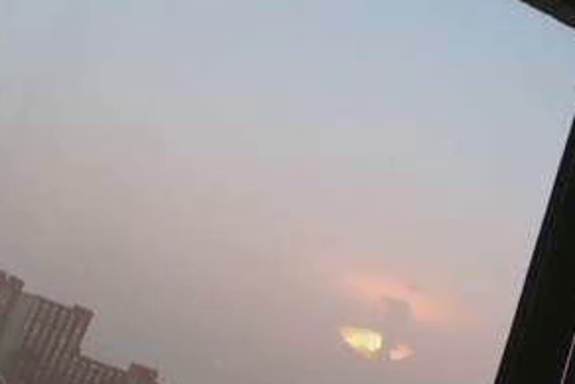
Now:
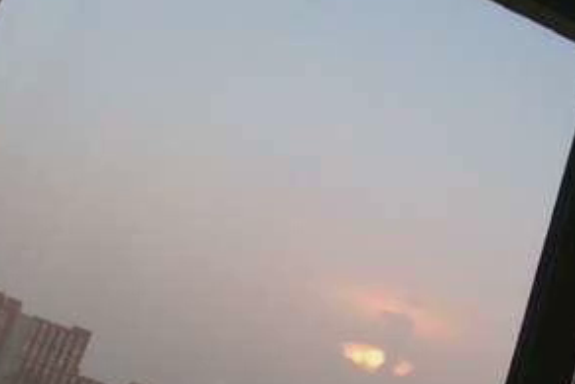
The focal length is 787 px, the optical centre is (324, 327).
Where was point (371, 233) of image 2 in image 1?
[370, 217]
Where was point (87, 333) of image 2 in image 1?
[89, 313]
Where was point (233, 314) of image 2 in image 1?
[232, 296]
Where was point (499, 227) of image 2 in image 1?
[498, 213]
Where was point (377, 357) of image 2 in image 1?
[375, 341]
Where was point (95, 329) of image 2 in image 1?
[96, 309]
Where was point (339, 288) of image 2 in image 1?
[338, 272]
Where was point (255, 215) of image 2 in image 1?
[255, 198]
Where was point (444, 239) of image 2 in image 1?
[443, 224]
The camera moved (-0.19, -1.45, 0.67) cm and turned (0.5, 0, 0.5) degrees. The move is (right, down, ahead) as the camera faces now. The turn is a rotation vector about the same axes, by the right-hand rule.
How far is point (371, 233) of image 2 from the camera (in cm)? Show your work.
Match in image 1: (370, 217)
Lens distortion: small
Corrected for the turn = (370, 217) rotated by (-0.5, 0, -0.5) degrees = (369, 224)
Disparity in y = 224 - 233 = -9 px, too small to triangulate
Depth ≈ 121.0 cm
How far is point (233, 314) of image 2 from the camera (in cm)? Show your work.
Match in image 1: (232, 296)
Lens distortion: small
Corrected for the turn = (232, 296) rotated by (-0.5, 0, -0.5) degrees = (232, 304)
Disparity in y = 304 - 314 = -10 px
Pixels from centre = 304 - 327 = -23 px
Depth = (focal length × move down - pixels from centre × move ahead) / disparity = (787 × (-1.45) - (-23) × 0.67) / (-10) = (-1141.15 - (-15.41)) / (-10) = -1125.74 / (-10) = 112.6 cm
